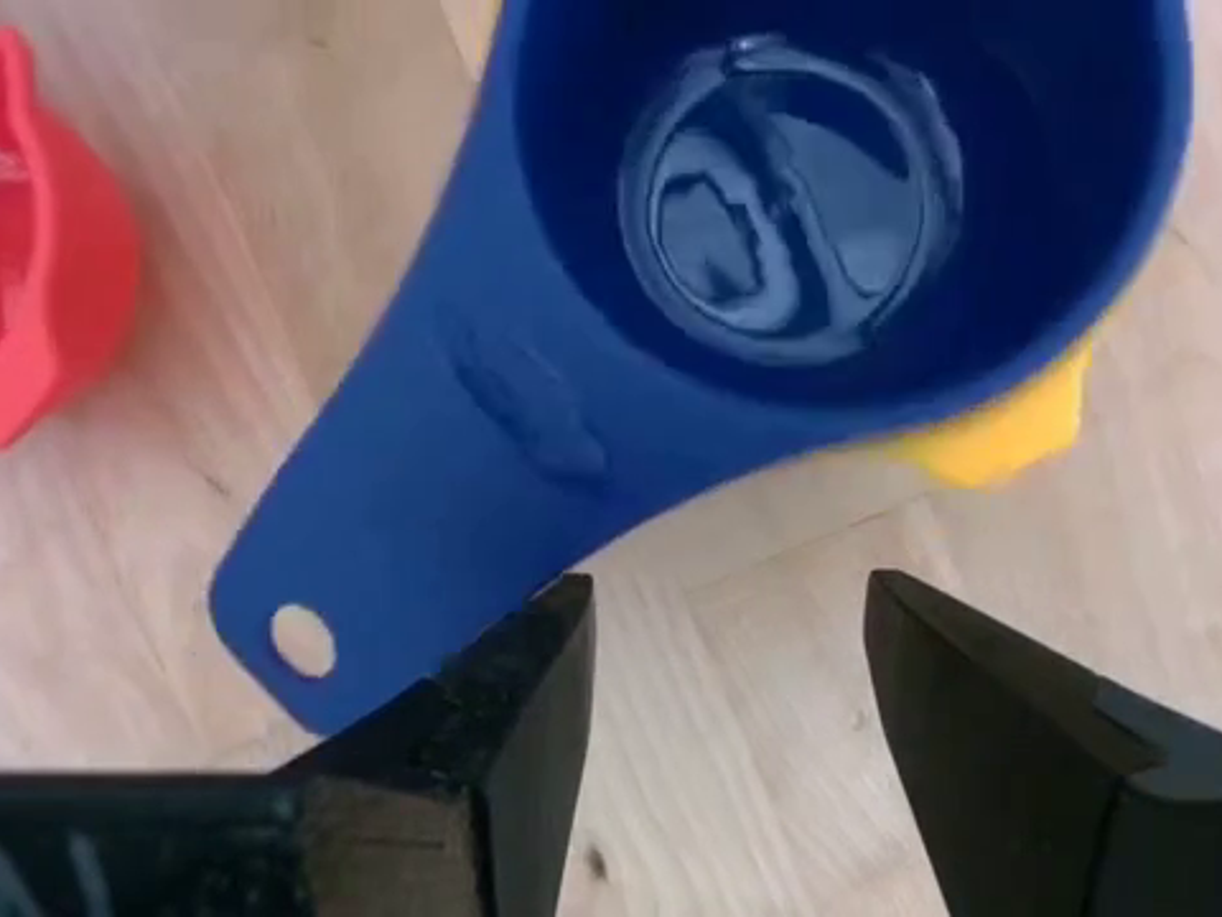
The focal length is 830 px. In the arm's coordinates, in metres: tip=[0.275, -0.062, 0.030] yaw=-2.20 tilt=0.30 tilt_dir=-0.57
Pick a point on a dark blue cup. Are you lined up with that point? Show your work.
Dark blue cup: at (810, 243)
Where the gripper would land: (712, 561)
Gap right in the image: about 0.011 m
Gap up in the image: about 0.049 m
Image right, in the arm's axes = (cos(yaw), sin(yaw)) = (cos(-2.20), sin(-2.20)) = (-0.589, -0.808)
Image up, in the arm's axes = (-sin(yaw), cos(yaw)) = (0.808, -0.589)
Move = gap right * image right + gap up * image up = 0.011 * (-0.589, -0.808) + 0.049 * (0.808, -0.589) = (0.033, -0.038) m
Target = tip + move = (0.275, -0.062) + (0.033, -0.038) = (0.308, -0.100) m
Length of the move = sqrt(0.033^2 + (-0.038)^2) = 0.050 m
Lined up (within 0.02 m)? 0.050 >= 0.02, so no
